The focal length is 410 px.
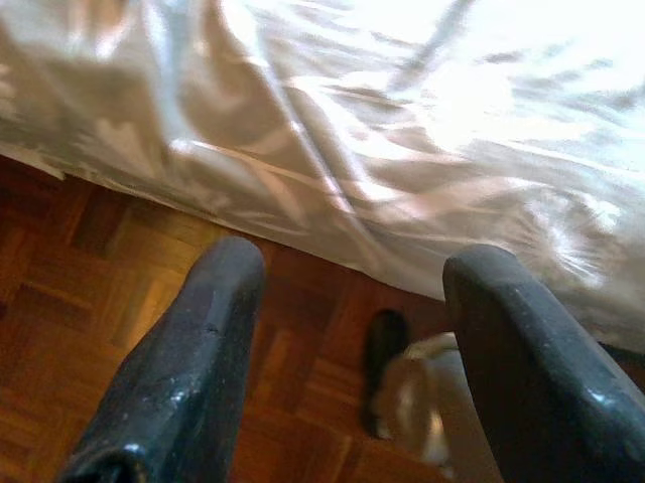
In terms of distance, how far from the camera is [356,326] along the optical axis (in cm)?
70.8

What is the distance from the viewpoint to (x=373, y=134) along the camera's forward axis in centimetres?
27.0

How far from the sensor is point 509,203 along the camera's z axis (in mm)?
268

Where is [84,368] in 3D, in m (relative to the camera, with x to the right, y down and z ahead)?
(-0.423, 0.228, 0.715)

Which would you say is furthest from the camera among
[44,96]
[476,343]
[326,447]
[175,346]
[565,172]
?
[326,447]

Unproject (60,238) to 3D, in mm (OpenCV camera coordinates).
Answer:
(-477, -2, 736)

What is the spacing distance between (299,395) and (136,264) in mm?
373

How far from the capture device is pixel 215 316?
0.067 m

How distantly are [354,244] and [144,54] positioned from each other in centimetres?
19.6

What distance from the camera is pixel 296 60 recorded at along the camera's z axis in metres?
0.262

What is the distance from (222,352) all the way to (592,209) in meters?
0.280

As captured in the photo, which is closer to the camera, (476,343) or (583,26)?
(476,343)

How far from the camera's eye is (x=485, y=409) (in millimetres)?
82

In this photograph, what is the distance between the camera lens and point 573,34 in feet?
0.863

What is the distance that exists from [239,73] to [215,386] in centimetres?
24.6

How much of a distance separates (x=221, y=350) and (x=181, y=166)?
10.38 inches

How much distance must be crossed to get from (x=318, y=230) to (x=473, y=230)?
0.113 m

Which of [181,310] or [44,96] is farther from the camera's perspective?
[44,96]

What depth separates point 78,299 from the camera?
2.380ft

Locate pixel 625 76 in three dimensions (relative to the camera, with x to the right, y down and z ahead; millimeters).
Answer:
(198, -107, 262)

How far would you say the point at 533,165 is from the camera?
0.262m

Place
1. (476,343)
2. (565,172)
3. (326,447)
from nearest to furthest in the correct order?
(476,343), (565,172), (326,447)
